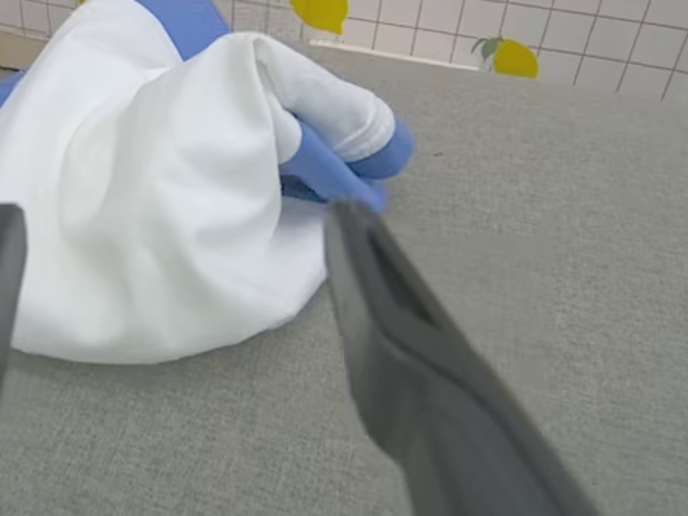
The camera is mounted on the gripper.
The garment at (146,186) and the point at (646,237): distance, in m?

0.230 metres.

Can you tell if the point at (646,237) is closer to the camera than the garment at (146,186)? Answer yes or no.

No.

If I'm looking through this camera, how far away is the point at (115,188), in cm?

24.3 centimetres.

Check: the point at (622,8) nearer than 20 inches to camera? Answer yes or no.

No.

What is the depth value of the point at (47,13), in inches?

41.6 inches.

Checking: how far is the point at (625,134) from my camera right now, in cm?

44.5 centimetres.

